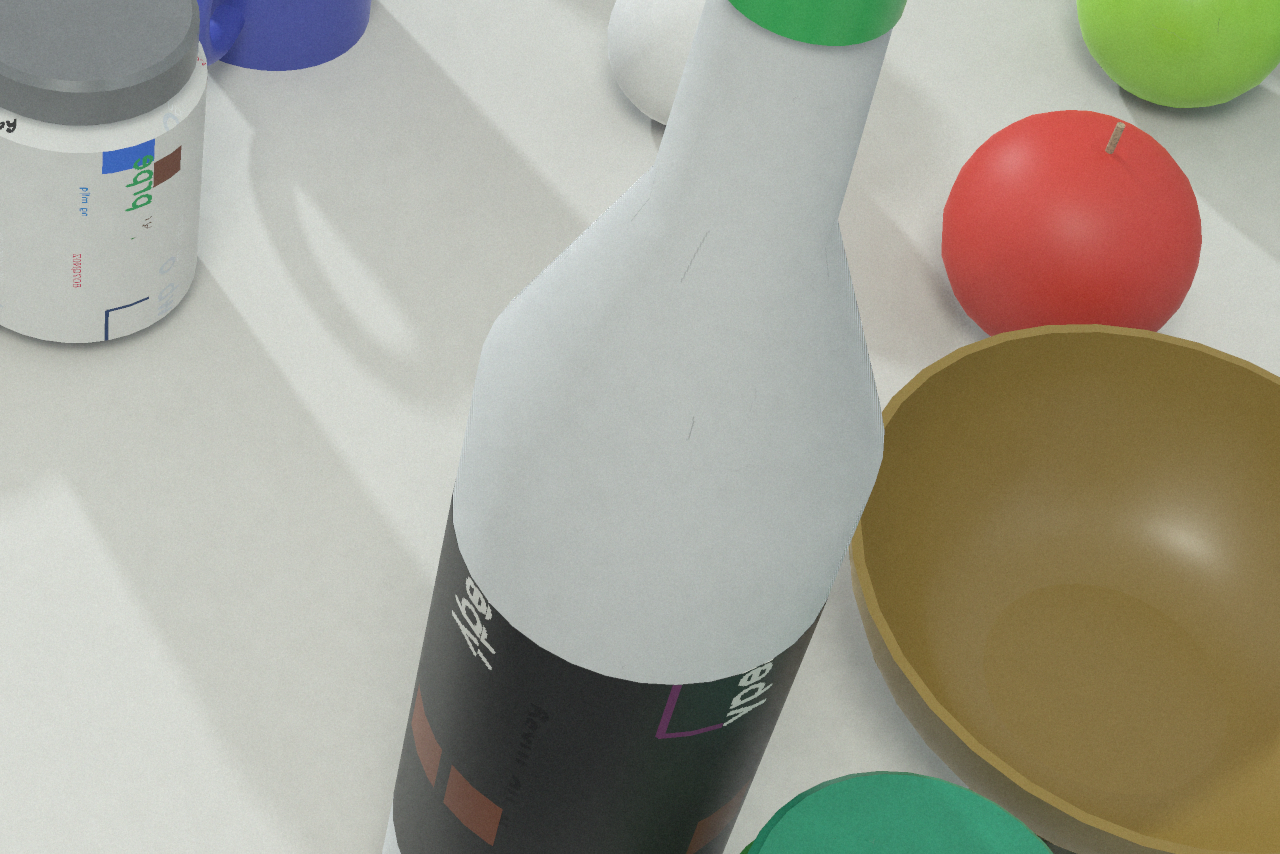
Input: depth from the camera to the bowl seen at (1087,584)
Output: approximately 656 millimeters
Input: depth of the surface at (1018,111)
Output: approximately 794 millimeters
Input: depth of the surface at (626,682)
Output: approximately 427 millimeters
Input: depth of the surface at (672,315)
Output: approximately 382 millimeters
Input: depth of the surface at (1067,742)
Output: approximately 619 millimeters
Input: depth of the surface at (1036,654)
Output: approximately 636 millimeters
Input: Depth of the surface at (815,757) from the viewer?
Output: approximately 606 millimeters
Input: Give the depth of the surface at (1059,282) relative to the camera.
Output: approximately 669 millimeters
